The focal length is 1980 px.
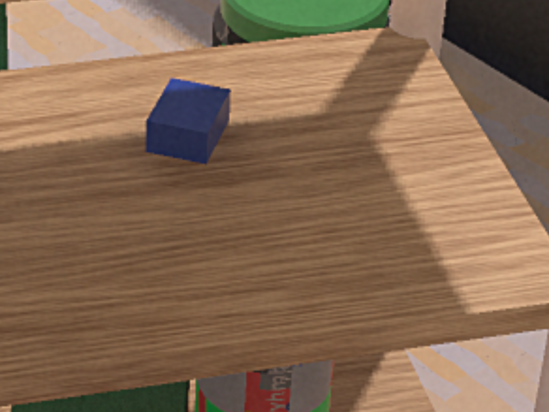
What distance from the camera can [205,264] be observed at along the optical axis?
26.70 inches

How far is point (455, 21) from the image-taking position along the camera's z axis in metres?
1.12

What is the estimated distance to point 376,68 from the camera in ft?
2.56

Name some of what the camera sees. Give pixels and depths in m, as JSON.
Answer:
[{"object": "block", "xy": [188, 121], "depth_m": 0.721}]

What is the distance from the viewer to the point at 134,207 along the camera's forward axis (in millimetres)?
701
